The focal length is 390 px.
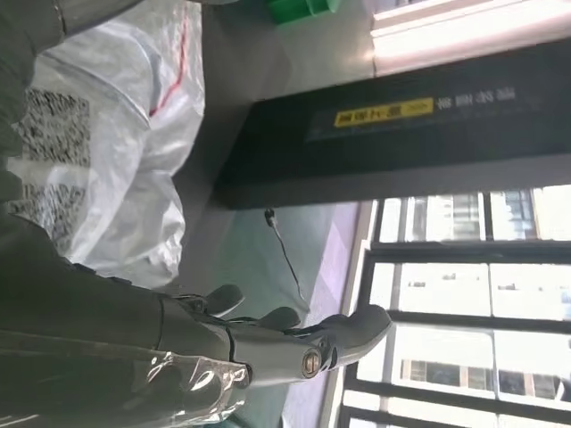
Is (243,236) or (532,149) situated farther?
(243,236)

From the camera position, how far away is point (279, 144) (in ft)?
1.345

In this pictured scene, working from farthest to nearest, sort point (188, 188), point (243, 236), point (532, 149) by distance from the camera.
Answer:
point (243, 236), point (188, 188), point (532, 149)

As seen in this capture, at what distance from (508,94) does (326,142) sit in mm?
161

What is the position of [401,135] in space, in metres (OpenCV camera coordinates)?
(0.102, -0.069, 0.340)

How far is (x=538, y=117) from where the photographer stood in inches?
11.44

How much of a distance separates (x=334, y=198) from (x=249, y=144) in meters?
0.131

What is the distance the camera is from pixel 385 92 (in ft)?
1.286

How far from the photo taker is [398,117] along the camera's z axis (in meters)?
0.358

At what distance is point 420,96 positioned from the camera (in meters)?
0.364

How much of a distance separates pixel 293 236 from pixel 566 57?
44.3 cm

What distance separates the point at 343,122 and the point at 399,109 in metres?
0.055

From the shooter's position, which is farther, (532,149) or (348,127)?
(348,127)

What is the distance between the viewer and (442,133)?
32.3 centimetres

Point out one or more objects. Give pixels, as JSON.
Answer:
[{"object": "package", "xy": [100, 134]}]

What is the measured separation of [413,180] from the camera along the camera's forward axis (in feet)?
1.042

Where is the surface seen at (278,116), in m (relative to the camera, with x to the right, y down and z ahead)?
(-0.008, -0.113, 0.447)

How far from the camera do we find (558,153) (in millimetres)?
265
